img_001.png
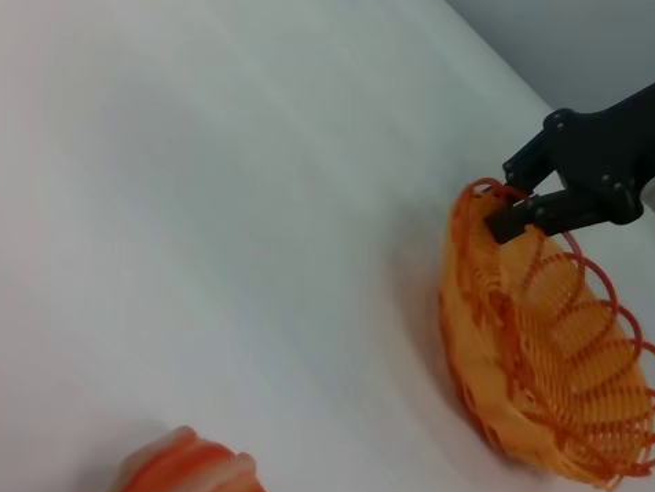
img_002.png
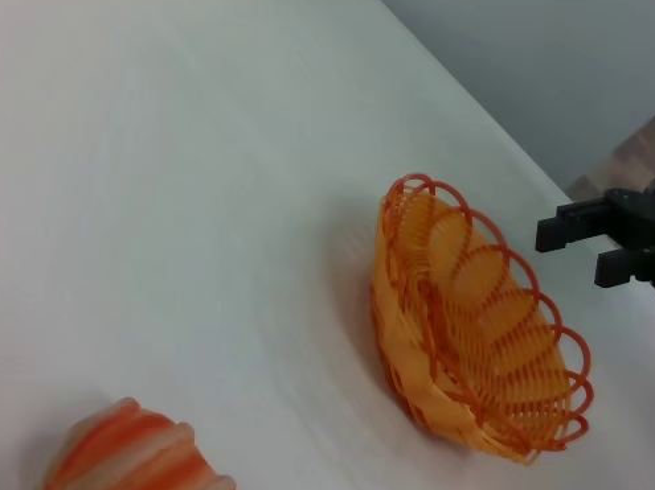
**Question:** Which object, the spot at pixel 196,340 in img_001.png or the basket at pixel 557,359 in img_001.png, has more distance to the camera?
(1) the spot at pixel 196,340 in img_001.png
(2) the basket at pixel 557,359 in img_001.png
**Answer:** (2) the basket at pixel 557,359 in img_001.png

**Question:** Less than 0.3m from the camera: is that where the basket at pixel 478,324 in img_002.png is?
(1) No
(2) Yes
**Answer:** (1) No

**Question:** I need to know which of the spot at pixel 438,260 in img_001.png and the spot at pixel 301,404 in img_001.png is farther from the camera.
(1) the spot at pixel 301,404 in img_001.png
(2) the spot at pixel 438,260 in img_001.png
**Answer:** (2) the spot at pixel 438,260 in img_001.png

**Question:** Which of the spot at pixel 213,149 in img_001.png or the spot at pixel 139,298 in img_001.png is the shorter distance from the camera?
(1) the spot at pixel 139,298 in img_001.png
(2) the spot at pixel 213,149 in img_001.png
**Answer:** (1) the spot at pixel 139,298 in img_001.png

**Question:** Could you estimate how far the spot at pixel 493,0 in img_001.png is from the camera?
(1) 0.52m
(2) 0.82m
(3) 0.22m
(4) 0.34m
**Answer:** (2) 0.82m

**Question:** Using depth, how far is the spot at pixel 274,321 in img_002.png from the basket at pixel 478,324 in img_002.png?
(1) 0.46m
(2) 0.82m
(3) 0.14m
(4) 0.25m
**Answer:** (3) 0.14m

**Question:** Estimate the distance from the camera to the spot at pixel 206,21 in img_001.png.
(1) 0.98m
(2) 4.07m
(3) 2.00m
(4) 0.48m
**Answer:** (4) 0.48m

